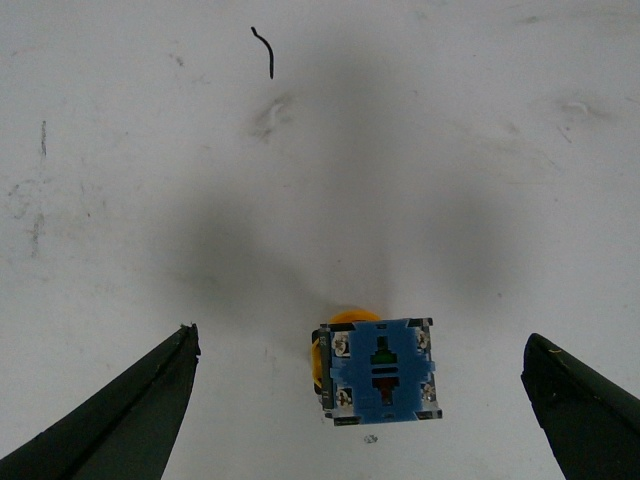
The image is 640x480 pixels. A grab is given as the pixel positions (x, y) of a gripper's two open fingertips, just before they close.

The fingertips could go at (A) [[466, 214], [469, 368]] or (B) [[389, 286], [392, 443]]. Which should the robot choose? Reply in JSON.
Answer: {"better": "B", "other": "misses"}

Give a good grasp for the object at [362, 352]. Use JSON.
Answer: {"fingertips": [[287, 365], [442, 359]]}

